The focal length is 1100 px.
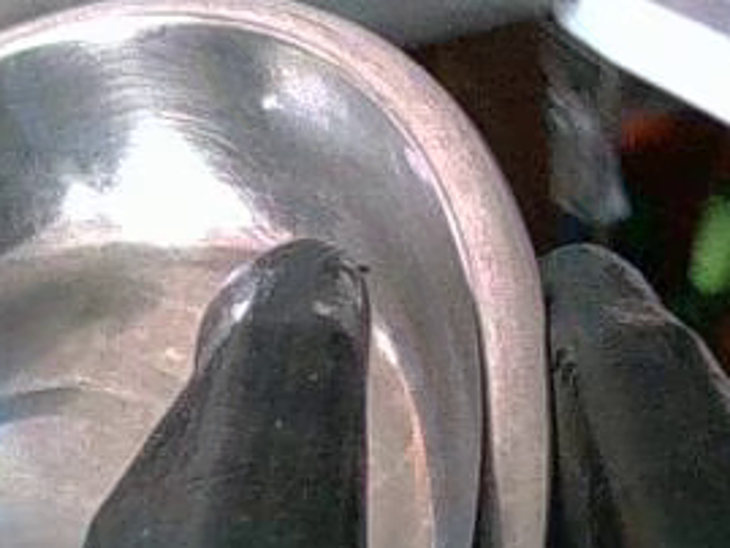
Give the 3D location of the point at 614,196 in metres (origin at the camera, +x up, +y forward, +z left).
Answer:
(0.065, 0.923, -0.209)

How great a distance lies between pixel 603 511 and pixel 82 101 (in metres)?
0.122

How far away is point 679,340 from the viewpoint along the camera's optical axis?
7.9cm

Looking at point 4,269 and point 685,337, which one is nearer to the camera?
point 685,337

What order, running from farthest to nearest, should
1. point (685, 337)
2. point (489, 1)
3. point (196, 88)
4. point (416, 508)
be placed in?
point (489, 1)
point (196, 88)
point (416, 508)
point (685, 337)

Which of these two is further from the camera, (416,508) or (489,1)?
(489,1)

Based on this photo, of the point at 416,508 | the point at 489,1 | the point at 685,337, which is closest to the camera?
the point at 685,337

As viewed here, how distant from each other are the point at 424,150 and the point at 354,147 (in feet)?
0.073

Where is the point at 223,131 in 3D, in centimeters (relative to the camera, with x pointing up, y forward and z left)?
(2.0, 15.6, 2.0)

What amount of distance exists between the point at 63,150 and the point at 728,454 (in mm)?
130

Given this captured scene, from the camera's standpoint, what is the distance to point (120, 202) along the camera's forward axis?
174 mm

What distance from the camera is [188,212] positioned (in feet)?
0.553

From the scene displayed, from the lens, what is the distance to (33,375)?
0.569ft

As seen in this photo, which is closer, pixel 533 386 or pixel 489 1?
pixel 533 386

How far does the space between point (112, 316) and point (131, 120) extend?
1.20 inches

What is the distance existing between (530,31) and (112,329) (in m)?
0.466

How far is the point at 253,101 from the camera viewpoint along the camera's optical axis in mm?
148

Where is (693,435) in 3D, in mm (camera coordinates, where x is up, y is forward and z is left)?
(-10, 69, -20)

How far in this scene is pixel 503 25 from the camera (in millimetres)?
591

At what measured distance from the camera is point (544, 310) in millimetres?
88

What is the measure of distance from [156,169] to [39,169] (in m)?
0.021

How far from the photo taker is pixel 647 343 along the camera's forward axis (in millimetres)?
78

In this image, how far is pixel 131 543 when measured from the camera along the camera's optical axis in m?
0.065
